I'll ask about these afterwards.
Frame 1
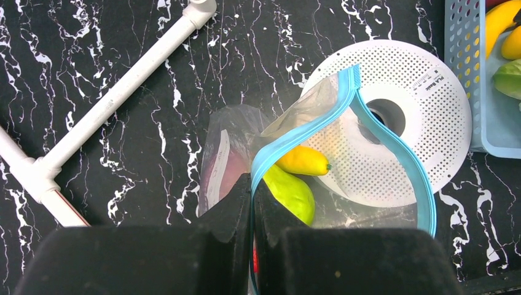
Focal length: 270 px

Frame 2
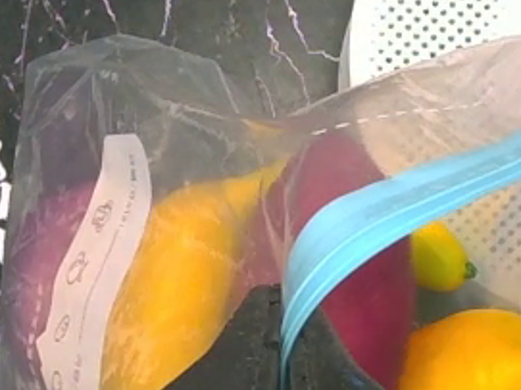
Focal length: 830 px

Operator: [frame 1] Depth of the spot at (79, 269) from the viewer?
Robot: 0.030 m
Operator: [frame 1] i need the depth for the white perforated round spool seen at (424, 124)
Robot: 0.304 m
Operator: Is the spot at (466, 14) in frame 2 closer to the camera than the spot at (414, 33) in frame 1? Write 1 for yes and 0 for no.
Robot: 1
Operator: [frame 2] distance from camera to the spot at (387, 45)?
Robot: 0.310 m
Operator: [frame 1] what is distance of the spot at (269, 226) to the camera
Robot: 0.078 m
